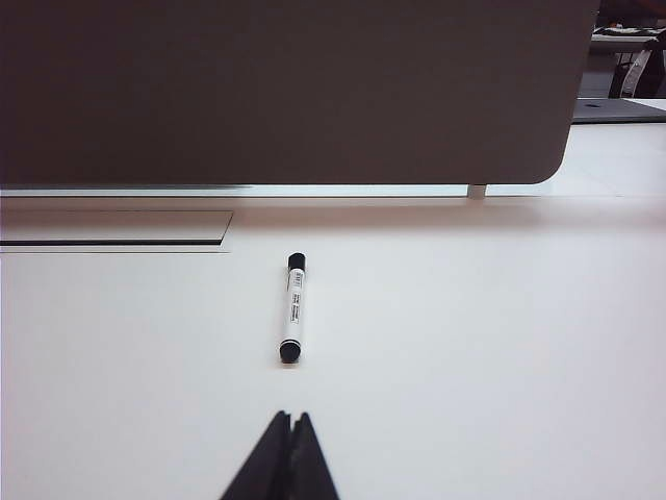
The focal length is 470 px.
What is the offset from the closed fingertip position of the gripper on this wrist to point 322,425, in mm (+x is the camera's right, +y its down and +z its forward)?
(-2, 74, 202)

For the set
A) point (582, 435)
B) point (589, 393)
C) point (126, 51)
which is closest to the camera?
point (582, 435)

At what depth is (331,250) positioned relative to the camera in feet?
1.668

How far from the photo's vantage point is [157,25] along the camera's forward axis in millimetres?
507

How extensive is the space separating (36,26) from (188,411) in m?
0.453

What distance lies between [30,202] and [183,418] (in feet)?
1.501

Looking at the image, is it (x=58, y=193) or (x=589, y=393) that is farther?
(x=58, y=193)

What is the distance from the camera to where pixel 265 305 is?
0.414 metres

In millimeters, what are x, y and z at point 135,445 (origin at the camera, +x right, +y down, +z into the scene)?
(-121, 117, 282)

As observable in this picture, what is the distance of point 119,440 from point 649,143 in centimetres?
105.1

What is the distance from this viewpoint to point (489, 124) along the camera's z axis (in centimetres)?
58.4

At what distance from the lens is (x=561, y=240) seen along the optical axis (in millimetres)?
539

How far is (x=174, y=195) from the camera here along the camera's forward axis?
2.111ft

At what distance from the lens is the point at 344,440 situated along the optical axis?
0.288 m

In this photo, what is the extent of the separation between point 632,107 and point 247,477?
141.8 centimetres

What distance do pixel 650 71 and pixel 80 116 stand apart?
370.7 centimetres

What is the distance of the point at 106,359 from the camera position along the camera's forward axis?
349mm

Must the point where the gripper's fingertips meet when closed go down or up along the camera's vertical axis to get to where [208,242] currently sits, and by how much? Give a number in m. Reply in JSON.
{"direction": "up", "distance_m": 0.044}

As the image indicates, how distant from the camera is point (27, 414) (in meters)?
0.301

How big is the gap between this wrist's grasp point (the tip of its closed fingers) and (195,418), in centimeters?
23.2

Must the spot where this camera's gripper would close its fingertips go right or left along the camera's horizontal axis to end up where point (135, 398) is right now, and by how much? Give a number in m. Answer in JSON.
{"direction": "left", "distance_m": 0.126}

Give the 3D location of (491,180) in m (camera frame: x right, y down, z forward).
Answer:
(0.202, -0.090, 0.627)

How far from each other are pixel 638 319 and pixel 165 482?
384mm

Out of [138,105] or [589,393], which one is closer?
[589,393]

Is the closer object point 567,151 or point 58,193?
point 58,193

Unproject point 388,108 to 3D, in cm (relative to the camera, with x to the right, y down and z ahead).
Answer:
(5.9, -16.7, 56.7)

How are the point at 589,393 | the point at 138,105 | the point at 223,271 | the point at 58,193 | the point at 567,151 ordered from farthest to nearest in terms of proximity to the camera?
the point at 567,151 > the point at 58,193 > the point at 138,105 > the point at 223,271 > the point at 589,393
